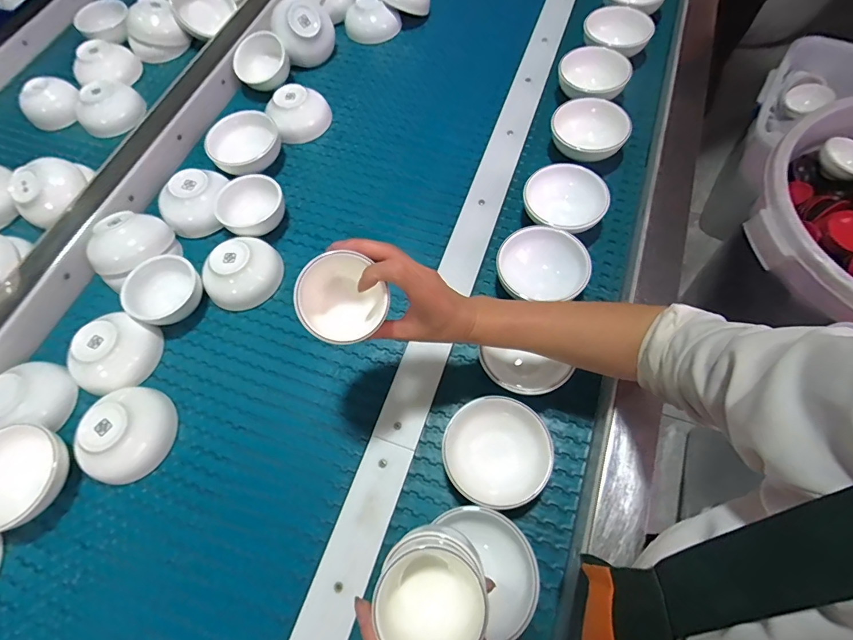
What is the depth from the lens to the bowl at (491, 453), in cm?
48.4
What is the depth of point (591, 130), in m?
0.646
